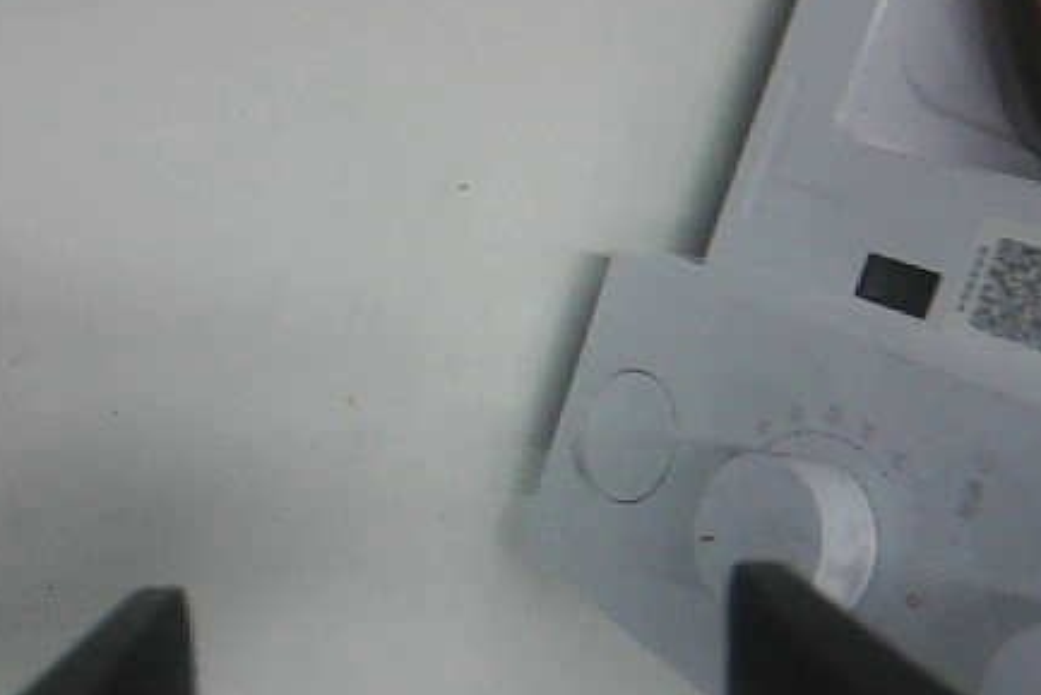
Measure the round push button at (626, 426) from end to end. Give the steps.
Physical size ~ 3.5 cm
Opposite edges: (626, 373), (626, 503)
Size in pixels = 503 - 373 = 130 px
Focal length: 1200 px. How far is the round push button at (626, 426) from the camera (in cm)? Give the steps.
Depth = focal length * physical size / size in pixels = 1200 * 3.5 / 130 = 32.3 cm
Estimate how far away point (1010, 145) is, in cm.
36.0
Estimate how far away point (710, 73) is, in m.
0.35
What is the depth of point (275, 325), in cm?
30.9
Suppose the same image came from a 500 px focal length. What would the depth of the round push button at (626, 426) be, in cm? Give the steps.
Depth = focal length * physical size / size in pixels = 500 * 3.5 / 130 = 13.5 cm
